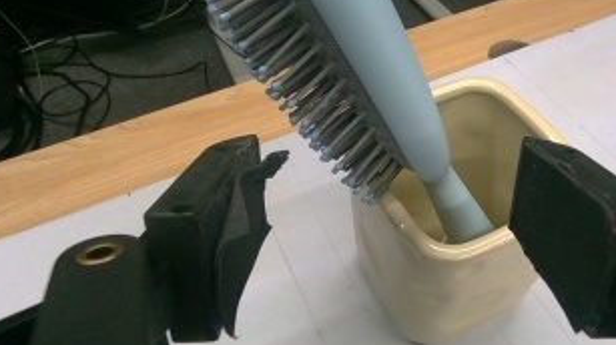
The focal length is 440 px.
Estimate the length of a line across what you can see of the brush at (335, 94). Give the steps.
Physical size ≈ 4.0 cm
Edge pixels: (291, 121), (412, 50)
Size in pixels = sqrt((412 - 291)^2 + (121 - 50)^2) = 140 px
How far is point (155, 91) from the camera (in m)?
1.387
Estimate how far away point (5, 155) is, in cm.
124.1
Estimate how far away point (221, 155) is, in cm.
10.0
